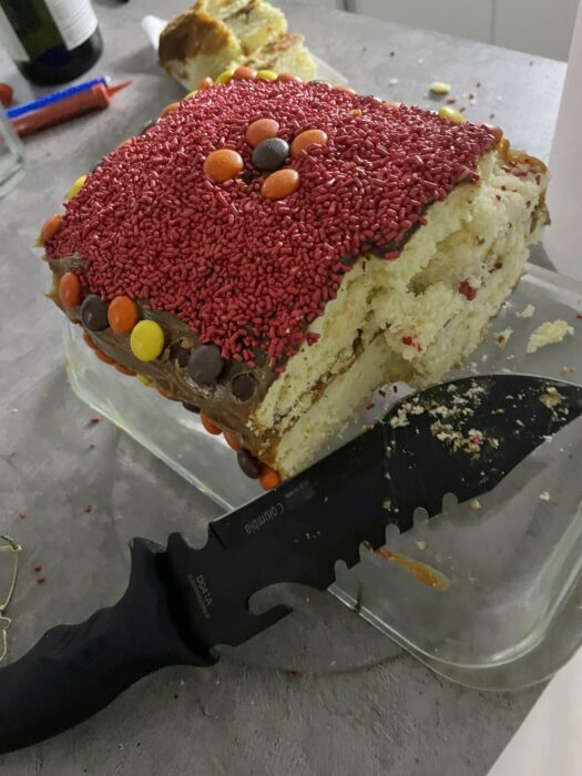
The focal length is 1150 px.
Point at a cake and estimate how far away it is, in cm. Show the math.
Position in the image: (294, 257)
Edge pixels: (54, 297), (547, 213)
Span in the image = √((547 - 54)² + (297 - 213)²) = 500 px
Real span ≈ 21.0 cm
Depth = focal length · real span / span in the image = 1150 · 21.0 / 500 = 48.3 cm
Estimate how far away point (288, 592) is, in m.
0.500
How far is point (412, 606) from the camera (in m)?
0.482
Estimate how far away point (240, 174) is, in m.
0.486
